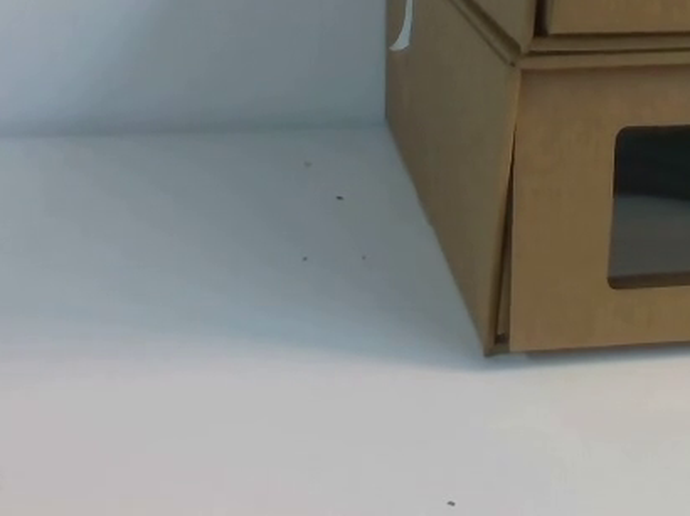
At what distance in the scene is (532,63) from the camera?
16.28 inches

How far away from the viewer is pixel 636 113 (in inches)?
16.85

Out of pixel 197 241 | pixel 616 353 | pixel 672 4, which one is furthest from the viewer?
pixel 197 241

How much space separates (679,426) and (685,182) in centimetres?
11.0

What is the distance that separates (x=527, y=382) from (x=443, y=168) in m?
0.145

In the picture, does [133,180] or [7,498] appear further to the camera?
[133,180]

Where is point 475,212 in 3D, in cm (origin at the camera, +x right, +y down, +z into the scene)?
(6.3, -2.2, 49.2)

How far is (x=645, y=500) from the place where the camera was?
0.396 meters

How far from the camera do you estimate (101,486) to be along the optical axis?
0.414 meters

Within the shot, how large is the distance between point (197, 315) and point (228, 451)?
0.114 m

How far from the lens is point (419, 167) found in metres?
0.626

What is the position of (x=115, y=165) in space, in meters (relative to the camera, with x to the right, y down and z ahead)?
(-0.153, -0.062, 0.700)

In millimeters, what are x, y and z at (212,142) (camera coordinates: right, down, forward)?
(-94, -83, 740)

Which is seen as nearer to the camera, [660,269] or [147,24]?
[660,269]

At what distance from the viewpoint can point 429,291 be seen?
1.793 ft

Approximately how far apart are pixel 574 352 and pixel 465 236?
8.0cm

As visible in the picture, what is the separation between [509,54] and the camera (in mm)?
427

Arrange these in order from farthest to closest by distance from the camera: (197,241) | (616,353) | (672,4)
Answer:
(197,241)
(616,353)
(672,4)

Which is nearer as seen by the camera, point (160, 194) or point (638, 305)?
point (638, 305)

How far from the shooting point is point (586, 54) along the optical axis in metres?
0.412

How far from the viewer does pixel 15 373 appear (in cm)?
48.7

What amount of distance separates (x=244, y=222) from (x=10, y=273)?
133 millimetres

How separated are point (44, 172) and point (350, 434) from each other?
34.6 cm
